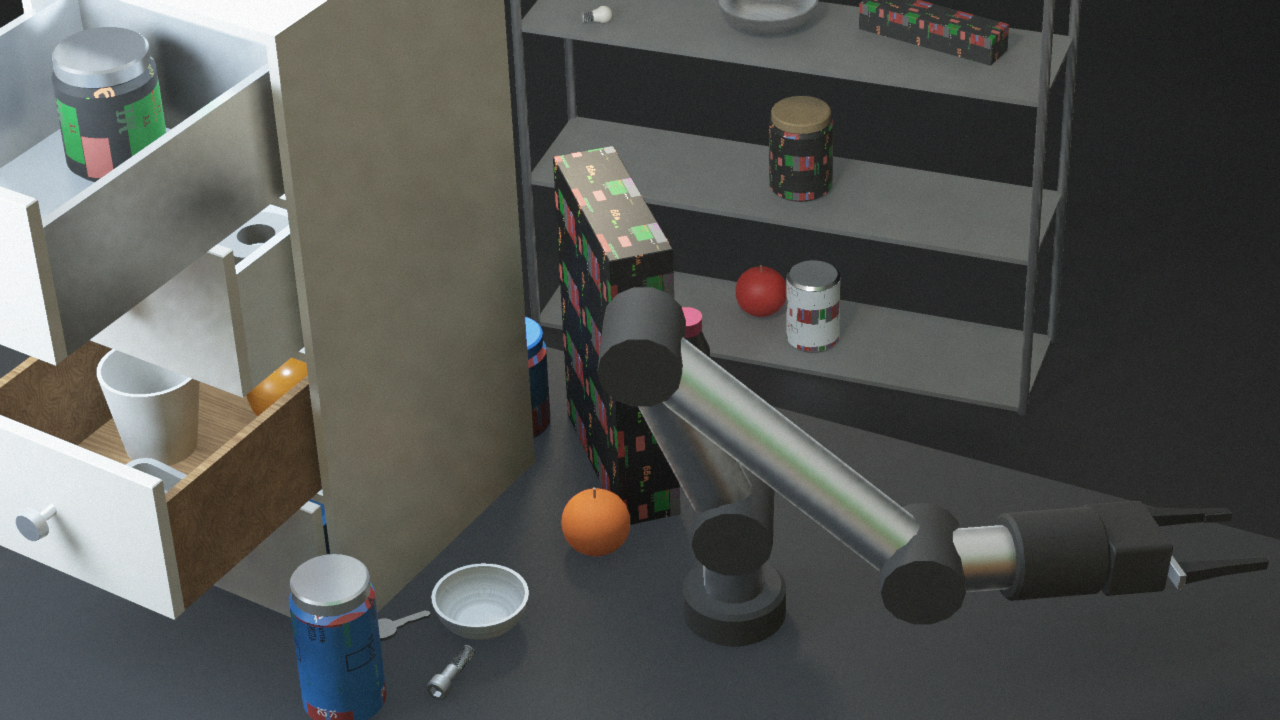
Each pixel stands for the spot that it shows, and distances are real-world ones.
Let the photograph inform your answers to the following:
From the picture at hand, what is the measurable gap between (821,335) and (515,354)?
1398 mm

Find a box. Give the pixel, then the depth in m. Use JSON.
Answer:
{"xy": [592, 275], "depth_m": 2.301}

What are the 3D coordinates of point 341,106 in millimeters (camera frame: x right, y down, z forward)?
(-226, -192, 2043)

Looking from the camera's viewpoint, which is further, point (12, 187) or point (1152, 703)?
point (1152, 703)

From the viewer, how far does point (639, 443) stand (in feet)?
7.69

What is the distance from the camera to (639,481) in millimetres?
2367

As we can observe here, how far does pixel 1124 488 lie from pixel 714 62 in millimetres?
1255

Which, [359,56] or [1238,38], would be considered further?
[1238,38]

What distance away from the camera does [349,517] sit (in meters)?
2.22

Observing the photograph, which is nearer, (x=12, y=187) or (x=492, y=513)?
(x=12, y=187)

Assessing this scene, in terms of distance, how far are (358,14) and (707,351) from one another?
1.864 feet

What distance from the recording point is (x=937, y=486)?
2425 millimetres

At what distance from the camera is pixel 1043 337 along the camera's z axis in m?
3.77

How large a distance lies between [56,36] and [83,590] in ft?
1.70

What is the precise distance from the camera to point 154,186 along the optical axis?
6.238ft

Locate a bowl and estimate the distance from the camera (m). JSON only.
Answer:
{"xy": [480, 600], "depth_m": 2.307}

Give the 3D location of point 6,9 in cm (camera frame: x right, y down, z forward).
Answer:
(-106.0, -58.7, 452.1)

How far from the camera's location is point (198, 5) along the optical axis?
1987 mm

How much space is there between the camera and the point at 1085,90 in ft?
14.21
